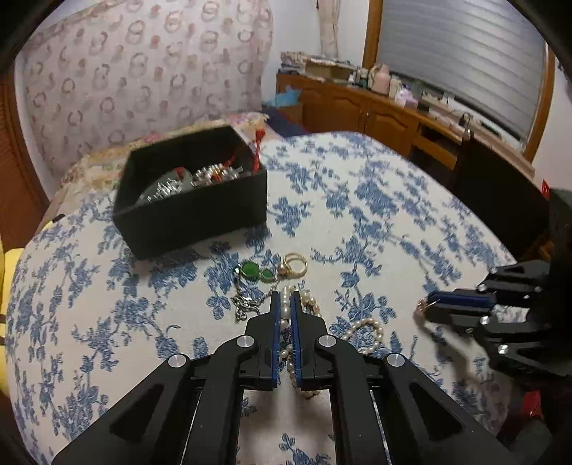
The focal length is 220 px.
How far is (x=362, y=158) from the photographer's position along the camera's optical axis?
31.6 cm

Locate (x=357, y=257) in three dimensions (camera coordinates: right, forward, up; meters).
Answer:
(0.063, 0.186, -0.012)

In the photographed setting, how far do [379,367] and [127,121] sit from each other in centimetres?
212.0

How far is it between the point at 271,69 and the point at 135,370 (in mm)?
2395

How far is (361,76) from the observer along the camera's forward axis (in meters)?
1.344

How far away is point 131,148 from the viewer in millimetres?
940

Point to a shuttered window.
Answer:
(465, 54)

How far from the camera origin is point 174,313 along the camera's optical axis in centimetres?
14.1

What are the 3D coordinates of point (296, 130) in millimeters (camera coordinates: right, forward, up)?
(56, 1089, 616)

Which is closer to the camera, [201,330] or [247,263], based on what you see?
[201,330]

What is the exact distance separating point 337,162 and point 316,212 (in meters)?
0.123

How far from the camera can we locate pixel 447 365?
0.391 feet

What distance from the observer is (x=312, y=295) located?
0.524ft

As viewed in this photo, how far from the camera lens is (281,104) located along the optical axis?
1571 mm

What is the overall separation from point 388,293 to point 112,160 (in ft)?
4.360

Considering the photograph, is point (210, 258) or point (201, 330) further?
point (210, 258)

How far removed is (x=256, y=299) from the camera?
15.5 cm

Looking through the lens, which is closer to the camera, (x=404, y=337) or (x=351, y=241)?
(x=404, y=337)
